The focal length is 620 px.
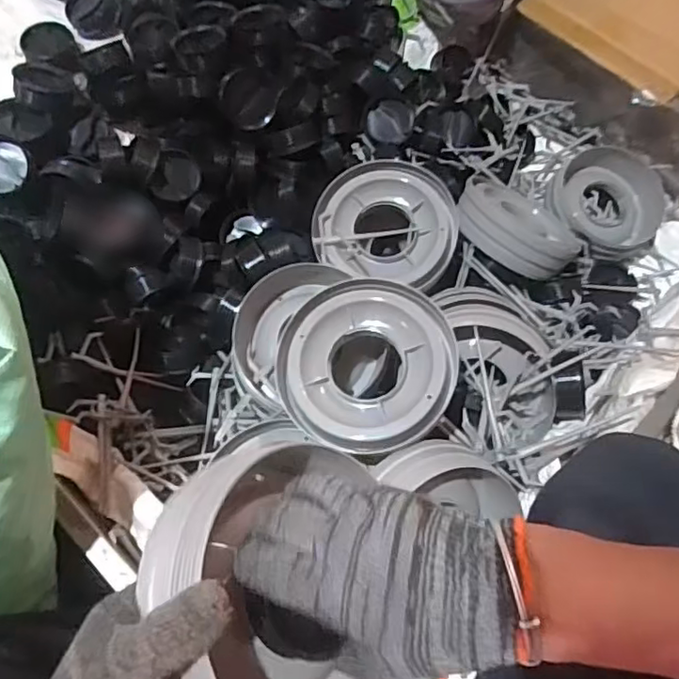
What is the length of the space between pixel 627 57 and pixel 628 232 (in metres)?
0.229

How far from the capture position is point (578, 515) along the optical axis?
1.605 ft

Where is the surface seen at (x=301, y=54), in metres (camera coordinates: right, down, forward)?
(-0.049, -0.367, 0.795)

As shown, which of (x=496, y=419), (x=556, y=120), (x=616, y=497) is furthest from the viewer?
(x=556, y=120)

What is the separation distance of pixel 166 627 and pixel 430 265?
0.494 m

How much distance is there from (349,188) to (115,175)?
0.282 m

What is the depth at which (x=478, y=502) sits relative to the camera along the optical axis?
0.564m

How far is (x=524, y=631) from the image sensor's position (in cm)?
27.0

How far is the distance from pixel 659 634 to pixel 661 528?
23.7 centimetres

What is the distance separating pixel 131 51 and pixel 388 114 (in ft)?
1.102

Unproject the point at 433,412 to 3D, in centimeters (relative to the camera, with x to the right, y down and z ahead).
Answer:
(8.0, 6.2, 52.8)

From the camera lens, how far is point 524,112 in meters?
0.962

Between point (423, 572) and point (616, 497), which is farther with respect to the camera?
point (616, 497)

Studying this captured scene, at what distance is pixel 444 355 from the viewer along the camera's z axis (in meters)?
0.539

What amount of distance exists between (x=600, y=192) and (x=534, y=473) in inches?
19.31

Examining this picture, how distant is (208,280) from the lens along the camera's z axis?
75.1 centimetres

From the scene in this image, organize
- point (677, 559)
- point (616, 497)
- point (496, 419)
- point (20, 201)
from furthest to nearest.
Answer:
point (20, 201) > point (496, 419) > point (616, 497) > point (677, 559)

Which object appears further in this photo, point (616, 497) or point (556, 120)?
point (556, 120)

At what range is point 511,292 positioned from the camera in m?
0.748

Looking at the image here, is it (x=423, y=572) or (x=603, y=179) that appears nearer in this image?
(x=423, y=572)

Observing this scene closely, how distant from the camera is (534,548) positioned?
28.2cm

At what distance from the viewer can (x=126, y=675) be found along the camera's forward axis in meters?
0.255

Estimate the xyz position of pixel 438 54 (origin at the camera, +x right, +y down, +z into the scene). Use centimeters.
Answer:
(15.3, -43.9, 95.2)
